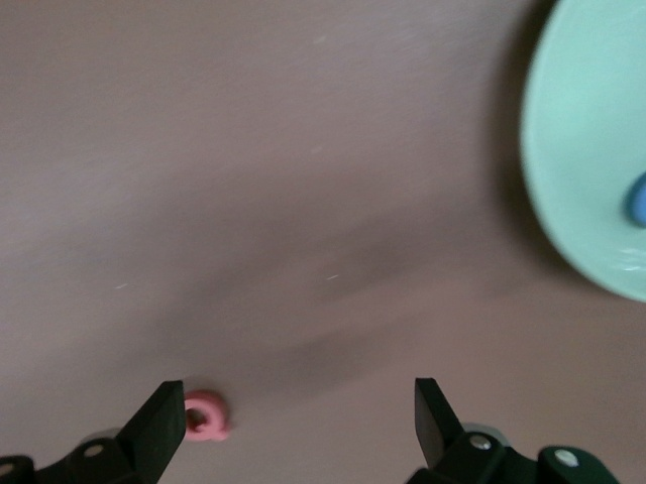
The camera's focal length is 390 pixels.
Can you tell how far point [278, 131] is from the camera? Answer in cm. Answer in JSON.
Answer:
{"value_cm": 20.1}
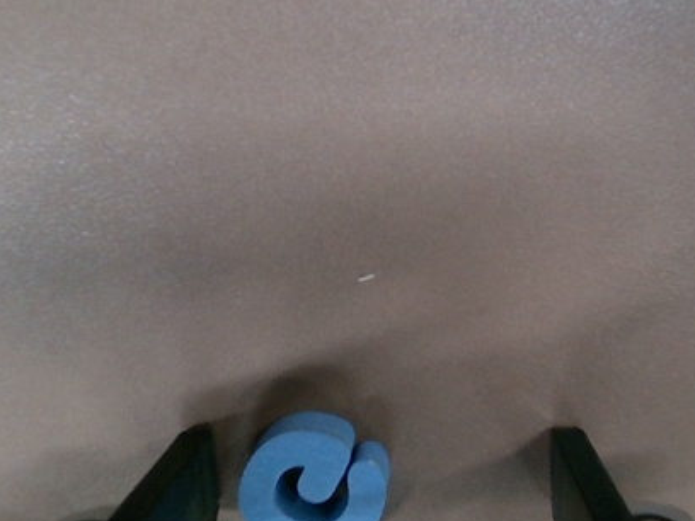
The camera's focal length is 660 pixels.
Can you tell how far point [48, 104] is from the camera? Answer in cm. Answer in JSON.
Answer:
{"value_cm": 13.9}
